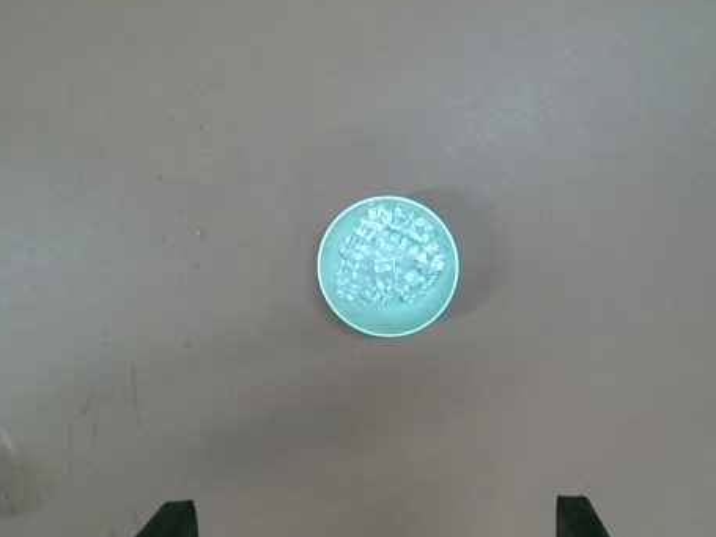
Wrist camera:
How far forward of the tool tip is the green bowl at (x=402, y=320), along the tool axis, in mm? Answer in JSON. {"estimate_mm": 440}
